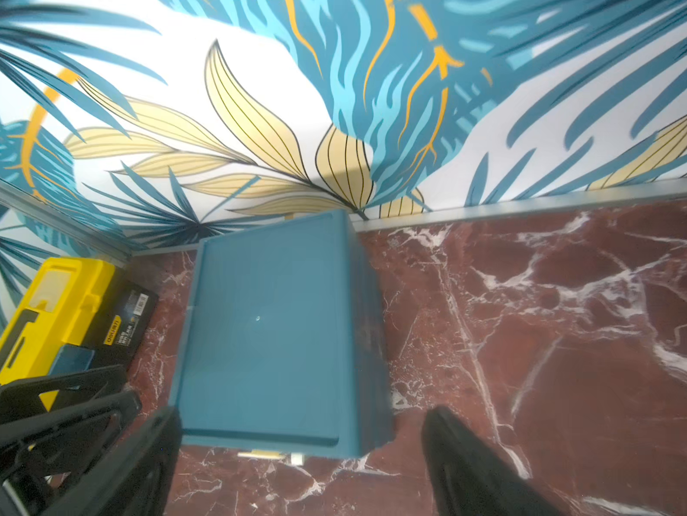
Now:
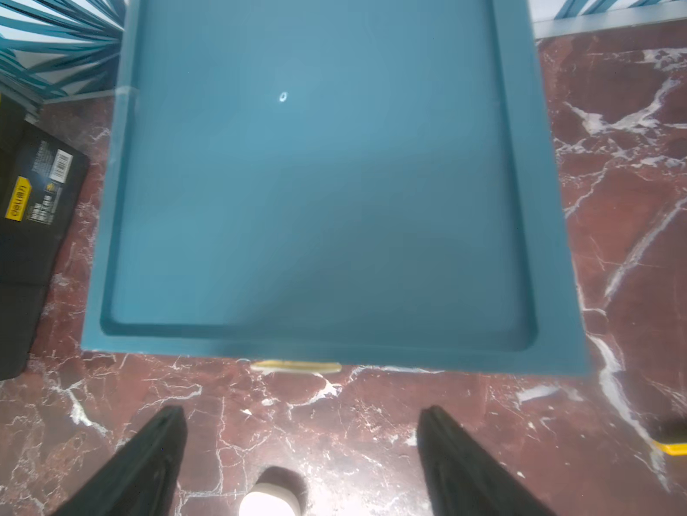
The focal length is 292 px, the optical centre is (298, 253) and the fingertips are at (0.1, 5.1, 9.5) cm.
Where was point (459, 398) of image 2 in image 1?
[413, 498]
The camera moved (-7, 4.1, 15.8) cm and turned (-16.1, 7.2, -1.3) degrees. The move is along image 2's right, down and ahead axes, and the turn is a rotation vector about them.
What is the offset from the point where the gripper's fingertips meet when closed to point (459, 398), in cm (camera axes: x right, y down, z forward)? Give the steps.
In image 1: (413, 498)
Lens distortion: small
Corrected for the turn = (413, 498) rotated by (16.1, -7.2, 1.3) degrees = (354, 378)
Disparity in x = 354 - 459 = -105 px
Pixels from centre = 354 - 298 = 56 px
Depth = (focal length * move right - pixels from centre * move ahead) / disparity = (292 * (-7) - 56 * 15.8) / (-105) = (-2044 - 884.8) / (-105) = -2928.8 / (-105) = 27.9 cm
Right of the camera ≈ 15.5 cm
Down from the camera ≈ 12.9 cm
Offset = (right, down, depth) - fingertips = (15.5, 12.9, 27.9) - (0.1, 5.1, 9.5) = (15.4, 7.8, 18.4) cm
Is that point where the fingertips would close? no
